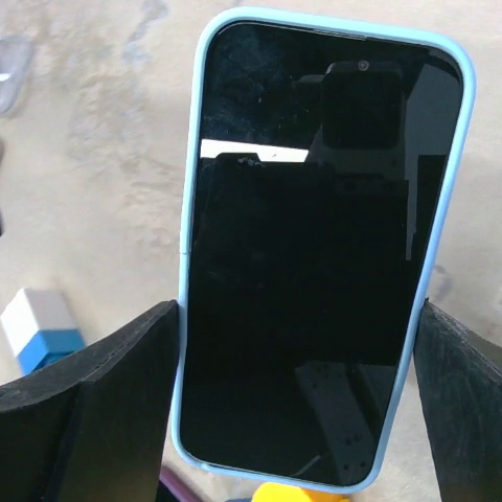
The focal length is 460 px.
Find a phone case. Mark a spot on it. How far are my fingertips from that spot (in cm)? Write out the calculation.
Where the fingertips would meet: at (295, 337), depth ≈ 14.8 cm
Phone case: at (343, 26), depth ≈ 11.5 cm
Ahead = object depth − fingertip depth = 11.5 − 14.8 = -3.3 cm
Right of the fingertips ≈ 1.3 cm
Down from the fingertips ≈ -8.5 cm
Distance = √(ahead² + right² + down²) = √((-3.3)² + 1.3² + (-8.5)²) = 9.2 cm
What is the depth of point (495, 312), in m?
0.211
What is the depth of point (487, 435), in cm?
8.6
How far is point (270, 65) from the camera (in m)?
0.119
